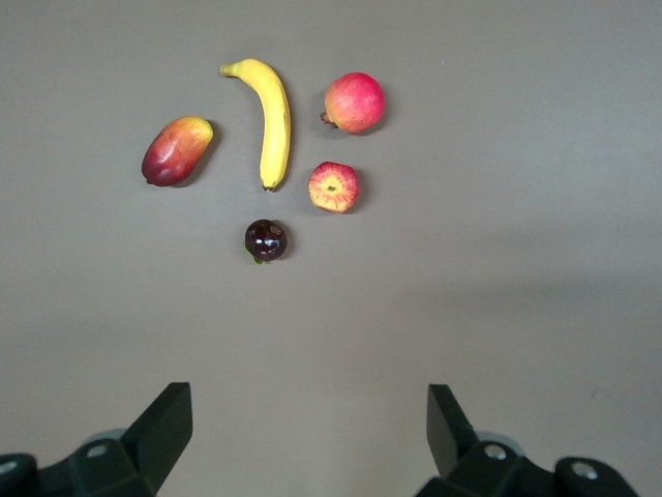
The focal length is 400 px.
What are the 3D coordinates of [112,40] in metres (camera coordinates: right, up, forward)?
(-0.334, 0.319, 0.597)

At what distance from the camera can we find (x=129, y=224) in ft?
2.074

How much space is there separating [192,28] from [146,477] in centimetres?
63.0

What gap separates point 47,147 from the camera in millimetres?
628

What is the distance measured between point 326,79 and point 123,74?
0.310 metres

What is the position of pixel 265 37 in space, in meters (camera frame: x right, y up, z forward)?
(-0.100, 0.310, 0.575)

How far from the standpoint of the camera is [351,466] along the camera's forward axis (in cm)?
64.9

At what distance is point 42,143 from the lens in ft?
2.061

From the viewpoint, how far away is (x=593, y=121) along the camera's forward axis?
0.543 metres

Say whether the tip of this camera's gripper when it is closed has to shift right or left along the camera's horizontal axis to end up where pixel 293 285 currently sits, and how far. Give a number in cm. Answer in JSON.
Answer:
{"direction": "left", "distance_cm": 5.3}

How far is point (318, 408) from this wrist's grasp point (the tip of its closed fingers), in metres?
0.513

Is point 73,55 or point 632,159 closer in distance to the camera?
point 632,159

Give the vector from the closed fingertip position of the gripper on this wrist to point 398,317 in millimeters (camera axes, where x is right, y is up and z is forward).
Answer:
(108, -35, 443)

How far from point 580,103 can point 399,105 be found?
0.245m

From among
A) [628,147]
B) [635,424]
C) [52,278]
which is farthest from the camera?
[52,278]

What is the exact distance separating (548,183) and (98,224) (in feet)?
2.246

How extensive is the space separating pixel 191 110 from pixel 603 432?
2.581 feet

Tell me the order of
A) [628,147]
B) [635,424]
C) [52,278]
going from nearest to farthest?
1. [628,147]
2. [635,424]
3. [52,278]

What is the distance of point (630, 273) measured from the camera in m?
0.565

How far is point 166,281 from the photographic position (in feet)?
2.097

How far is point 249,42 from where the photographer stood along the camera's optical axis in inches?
22.76

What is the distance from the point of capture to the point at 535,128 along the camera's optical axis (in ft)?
1.813

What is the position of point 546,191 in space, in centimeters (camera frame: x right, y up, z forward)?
(29.9, 8.7, 56.2)

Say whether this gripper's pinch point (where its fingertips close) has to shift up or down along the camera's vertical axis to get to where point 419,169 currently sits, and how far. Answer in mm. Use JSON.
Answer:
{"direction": "up", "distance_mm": 183}

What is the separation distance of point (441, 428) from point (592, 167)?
559 millimetres

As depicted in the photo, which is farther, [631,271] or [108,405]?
[108,405]
